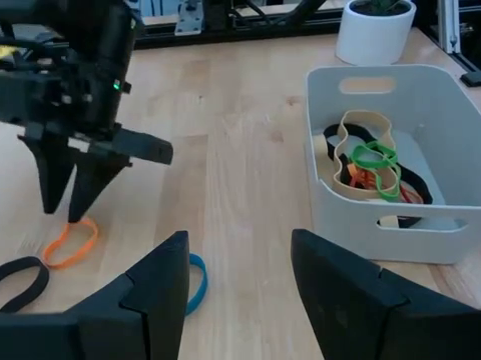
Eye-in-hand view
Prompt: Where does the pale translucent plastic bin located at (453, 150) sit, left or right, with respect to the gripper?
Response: right

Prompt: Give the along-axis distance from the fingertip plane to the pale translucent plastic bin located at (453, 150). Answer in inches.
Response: 7.7 in

